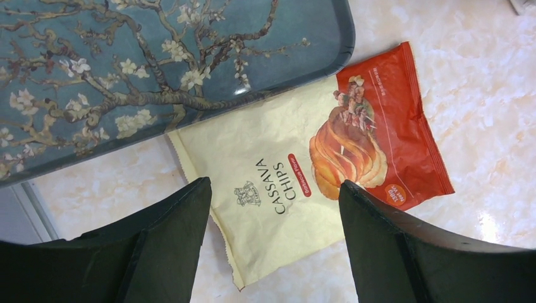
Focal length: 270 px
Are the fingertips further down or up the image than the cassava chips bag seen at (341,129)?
Down

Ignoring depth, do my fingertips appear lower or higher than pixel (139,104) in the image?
Lower

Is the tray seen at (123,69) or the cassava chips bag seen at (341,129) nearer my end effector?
The cassava chips bag

